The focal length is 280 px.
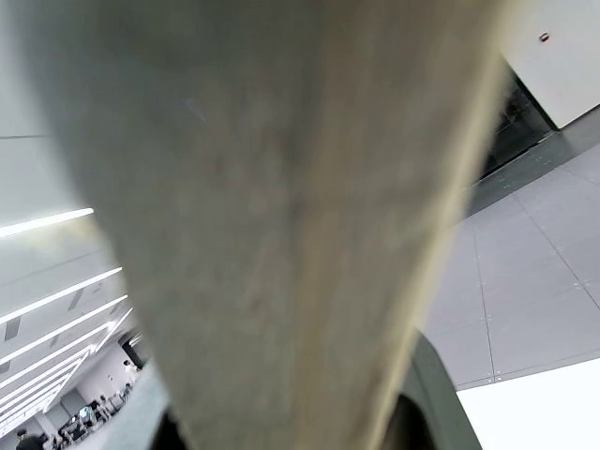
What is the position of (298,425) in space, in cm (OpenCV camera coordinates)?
(0.0, 3.9, 6.1)

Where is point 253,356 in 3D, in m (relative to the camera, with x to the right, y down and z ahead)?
(-0.009, 0.022, 0.055)

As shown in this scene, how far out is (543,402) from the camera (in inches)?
12.49

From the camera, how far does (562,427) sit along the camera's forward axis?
281 mm

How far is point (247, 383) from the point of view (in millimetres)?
56

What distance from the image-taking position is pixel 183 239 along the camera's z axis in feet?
0.149

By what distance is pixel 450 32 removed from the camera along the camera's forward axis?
0.034 metres

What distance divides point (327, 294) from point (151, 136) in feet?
0.127

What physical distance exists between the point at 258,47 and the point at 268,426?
2.73 inches

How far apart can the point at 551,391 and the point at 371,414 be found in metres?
0.403

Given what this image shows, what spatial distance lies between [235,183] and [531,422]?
0.426 metres

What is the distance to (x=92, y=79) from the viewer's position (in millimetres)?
35

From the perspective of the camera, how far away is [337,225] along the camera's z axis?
0.158ft

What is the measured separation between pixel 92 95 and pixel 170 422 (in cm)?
5.6

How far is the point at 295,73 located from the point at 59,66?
32 mm

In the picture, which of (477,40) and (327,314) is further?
(327,314)

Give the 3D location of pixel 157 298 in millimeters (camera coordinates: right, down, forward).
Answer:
(-24, 9, 48)

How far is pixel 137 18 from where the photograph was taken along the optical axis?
0.104ft

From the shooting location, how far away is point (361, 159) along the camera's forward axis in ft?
0.149
